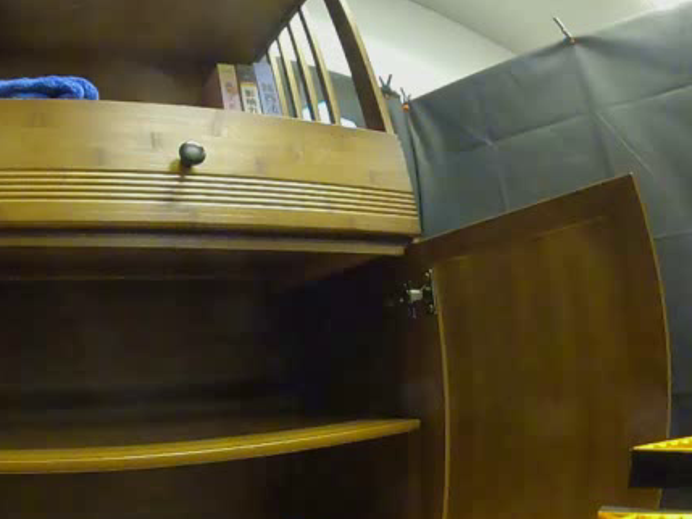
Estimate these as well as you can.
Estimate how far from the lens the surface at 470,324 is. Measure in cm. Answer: 52.2 centimeters.
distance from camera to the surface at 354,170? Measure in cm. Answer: 58.7 centimeters.
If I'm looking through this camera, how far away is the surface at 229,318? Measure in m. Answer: 0.772 meters.
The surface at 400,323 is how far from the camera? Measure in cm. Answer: 60.6 centimeters.
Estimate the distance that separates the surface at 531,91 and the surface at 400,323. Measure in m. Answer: 1.016 meters.
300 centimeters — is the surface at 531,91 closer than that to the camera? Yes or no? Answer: Yes.
